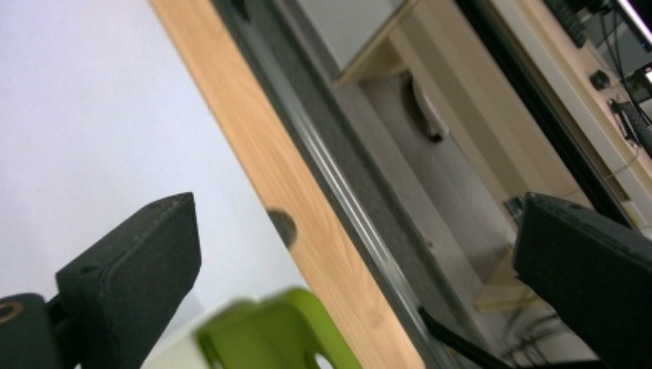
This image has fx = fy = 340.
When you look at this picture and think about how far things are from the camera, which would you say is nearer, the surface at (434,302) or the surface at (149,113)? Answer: Going with the surface at (149,113).
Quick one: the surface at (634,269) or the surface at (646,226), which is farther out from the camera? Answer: The surface at (646,226) is further away.
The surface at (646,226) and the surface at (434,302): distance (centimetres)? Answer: Straight line: 70.0 cm.
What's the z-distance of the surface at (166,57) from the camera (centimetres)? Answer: 36.0 cm.
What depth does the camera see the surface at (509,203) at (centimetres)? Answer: The depth is 121.0 cm.
